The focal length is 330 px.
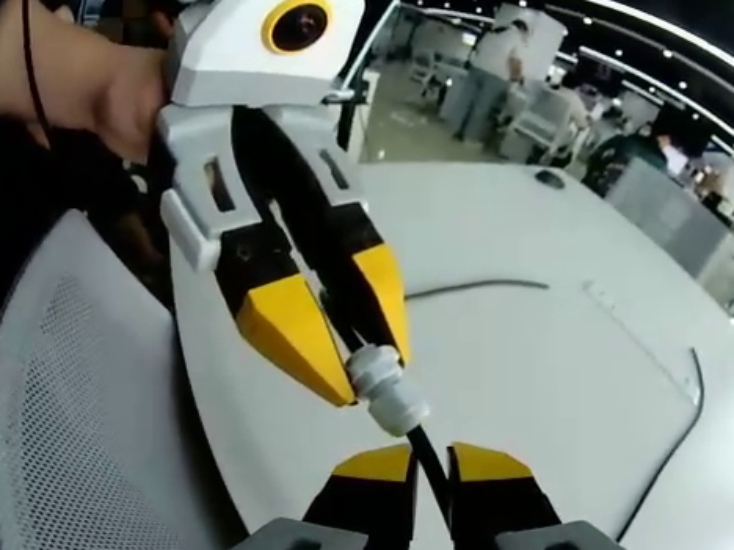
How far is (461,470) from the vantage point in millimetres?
79

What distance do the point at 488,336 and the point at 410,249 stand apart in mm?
167

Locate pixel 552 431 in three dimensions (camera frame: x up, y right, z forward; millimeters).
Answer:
(-164, 187, 276)

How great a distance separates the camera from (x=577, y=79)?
2.574m

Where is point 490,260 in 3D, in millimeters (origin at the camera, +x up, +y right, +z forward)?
(22, 188, 484)

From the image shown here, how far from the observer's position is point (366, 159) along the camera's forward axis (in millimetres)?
2542

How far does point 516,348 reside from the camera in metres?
0.359

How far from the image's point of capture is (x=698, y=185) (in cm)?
196.0

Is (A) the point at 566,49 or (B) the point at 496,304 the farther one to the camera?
(A) the point at 566,49

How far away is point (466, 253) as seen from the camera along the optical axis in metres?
0.486

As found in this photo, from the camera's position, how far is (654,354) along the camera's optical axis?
381 millimetres

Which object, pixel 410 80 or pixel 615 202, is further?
pixel 410 80

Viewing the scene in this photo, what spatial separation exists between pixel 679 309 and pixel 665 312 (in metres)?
0.094

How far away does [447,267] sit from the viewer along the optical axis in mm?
453

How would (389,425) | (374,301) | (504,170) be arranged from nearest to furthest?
(389,425) → (374,301) → (504,170)

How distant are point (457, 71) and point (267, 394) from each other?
4.579 meters

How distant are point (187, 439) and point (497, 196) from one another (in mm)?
708
